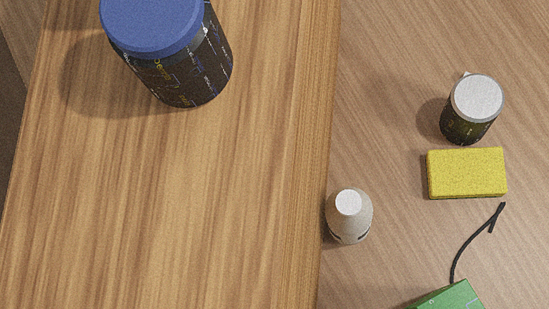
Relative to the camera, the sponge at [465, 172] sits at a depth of thirty-five inches.
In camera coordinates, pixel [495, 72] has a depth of thirty-eight inches.
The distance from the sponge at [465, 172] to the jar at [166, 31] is twenty-five inches.
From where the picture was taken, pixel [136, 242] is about eighteen inches away.
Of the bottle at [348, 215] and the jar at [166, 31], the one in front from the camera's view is the jar.
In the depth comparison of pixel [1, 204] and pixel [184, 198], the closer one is pixel [184, 198].
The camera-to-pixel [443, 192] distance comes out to thirty-five inches.
